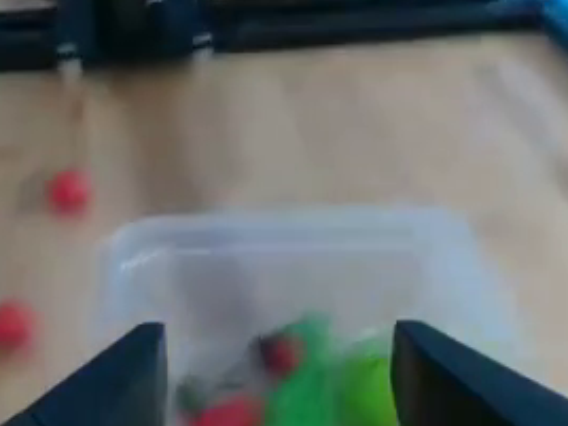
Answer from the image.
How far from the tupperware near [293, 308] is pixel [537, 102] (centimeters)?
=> 31.8cm
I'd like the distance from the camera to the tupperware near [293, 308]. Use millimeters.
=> 367mm
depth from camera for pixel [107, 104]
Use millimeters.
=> 528mm
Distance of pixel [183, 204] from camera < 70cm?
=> Yep
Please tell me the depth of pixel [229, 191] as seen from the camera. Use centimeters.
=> 45.9cm
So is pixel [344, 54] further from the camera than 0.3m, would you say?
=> Yep
